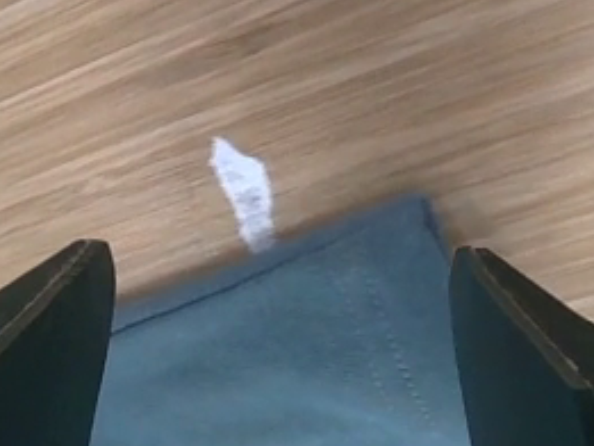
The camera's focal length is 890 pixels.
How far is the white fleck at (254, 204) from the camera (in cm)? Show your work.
True span ≈ 2.3 cm
Edge pixels: (228, 140), (270, 243)
Apparent span = √((270 − 228)² + (243 − 140)²) = 111 px
Distance = focal length × true span ÷ apparent span = 890 × 2.3 ÷ 111 = 18.4 cm
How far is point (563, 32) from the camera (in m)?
0.159
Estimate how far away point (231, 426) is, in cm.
20.1
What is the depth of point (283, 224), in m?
0.184
